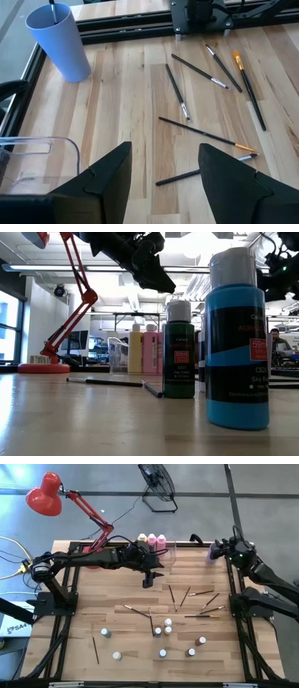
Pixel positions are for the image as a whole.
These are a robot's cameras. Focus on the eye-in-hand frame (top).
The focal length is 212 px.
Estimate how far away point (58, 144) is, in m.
0.36
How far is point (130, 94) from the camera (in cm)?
40.1
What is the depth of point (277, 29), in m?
0.46
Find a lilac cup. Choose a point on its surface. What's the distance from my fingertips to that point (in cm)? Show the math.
Where the fingertips would meet: pixel (167, 156), depth: about 11.0 cm
Lilac cup: pixel (59, 40), depth: about 34.8 cm
Ahead = object depth - fingertip depth = 34.8 - 11.0 = 23.8 cm
Right of the fingertips: about -15.6 cm
Down from the fingertips: about -15.0 cm
Straight-line distance = sqrt(ahead^2 + right^2 + down^2) = sqrt(23.8^2 + (-15.6)^2 + (-15.0)^2) = 32.2 cm
